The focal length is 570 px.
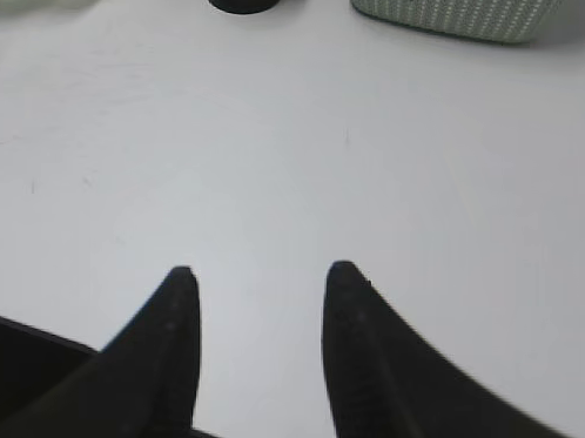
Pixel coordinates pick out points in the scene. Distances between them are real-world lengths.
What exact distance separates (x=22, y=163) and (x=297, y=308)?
23.0 centimetres

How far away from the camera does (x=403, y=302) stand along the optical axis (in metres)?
0.364

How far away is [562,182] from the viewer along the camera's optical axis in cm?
41.6

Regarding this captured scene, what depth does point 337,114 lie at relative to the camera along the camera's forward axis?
44.8cm

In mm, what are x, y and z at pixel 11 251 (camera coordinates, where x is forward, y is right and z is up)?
(378, -186, -22)

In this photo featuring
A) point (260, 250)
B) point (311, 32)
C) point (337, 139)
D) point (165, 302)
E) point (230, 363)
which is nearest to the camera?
point (165, 302)

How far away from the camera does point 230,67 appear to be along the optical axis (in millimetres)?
474

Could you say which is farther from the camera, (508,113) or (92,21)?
(92,21)

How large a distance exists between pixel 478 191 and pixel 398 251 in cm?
7.8

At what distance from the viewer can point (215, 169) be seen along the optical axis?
417 mm

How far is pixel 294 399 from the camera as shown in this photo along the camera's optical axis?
331 millimetres

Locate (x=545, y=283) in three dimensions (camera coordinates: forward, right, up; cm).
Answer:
(37.3, 15.8, -4.0)

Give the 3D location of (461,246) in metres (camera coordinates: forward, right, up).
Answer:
(0.386, 0.110, -0.017)

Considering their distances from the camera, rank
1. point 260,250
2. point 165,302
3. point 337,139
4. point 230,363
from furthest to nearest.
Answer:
point 337,139 > point 260,250 > point 230,363 > point 165,302

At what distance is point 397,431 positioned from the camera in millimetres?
71

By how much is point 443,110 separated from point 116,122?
25.4 cm

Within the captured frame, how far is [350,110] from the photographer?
0.451 metres

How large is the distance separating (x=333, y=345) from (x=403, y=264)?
0.275 meters

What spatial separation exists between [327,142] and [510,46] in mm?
192

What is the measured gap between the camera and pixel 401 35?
49.9 centimetres

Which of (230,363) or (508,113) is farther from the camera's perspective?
(508,113)

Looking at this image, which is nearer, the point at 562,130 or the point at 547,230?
the point at 547,230

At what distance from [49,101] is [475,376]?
365 mm
